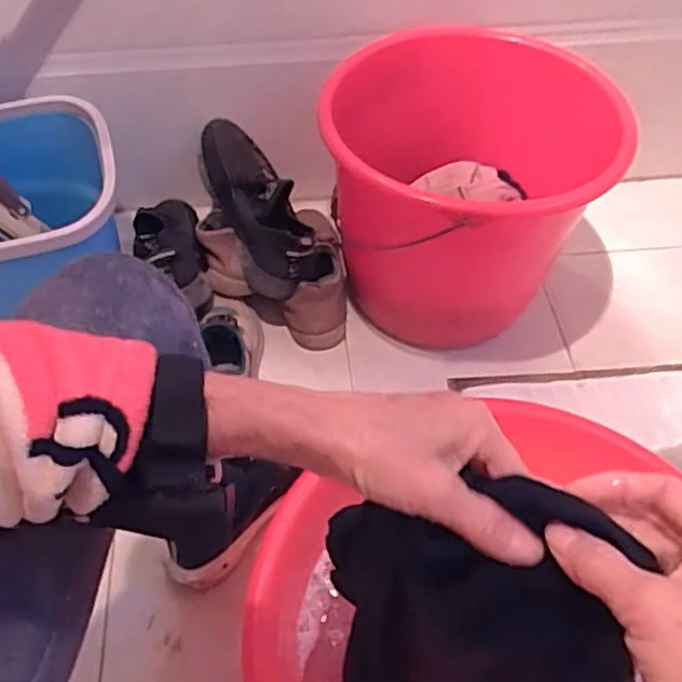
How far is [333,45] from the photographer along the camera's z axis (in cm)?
99.1

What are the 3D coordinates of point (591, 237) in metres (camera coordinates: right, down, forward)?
(0.349, -0.147, 1.024)

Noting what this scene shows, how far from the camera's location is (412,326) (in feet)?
3.243

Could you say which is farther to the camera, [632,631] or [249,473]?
[249,473]

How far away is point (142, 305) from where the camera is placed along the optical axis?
415 millimetres

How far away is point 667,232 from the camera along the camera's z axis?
3.825ft

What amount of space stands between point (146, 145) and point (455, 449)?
89.3 centimetres

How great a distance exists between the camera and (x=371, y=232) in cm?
84.0

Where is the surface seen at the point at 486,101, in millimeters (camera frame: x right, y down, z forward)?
(214, -356, 1052)

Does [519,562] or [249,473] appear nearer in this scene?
[519,562]

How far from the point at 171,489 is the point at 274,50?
0.804 metres

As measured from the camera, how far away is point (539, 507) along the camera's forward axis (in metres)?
0.345

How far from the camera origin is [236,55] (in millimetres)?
979

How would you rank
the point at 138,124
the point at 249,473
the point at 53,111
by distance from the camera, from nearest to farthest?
the point at 249,473 < the point at 53,111 < the point at 138,124

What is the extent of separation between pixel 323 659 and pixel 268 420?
476 millimetres

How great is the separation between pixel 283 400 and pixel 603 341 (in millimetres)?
833

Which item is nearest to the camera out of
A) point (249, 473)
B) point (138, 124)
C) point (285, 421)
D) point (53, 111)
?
point (285, 421)

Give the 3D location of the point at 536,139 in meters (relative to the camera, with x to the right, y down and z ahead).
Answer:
(0.300, -0.313, 1.109)

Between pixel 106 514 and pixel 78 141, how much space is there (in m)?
0.775

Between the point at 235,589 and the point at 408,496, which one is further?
the point at 235,589

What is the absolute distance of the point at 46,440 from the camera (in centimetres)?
30.2

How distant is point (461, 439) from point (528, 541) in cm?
5.5

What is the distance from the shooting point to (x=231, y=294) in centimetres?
99.3
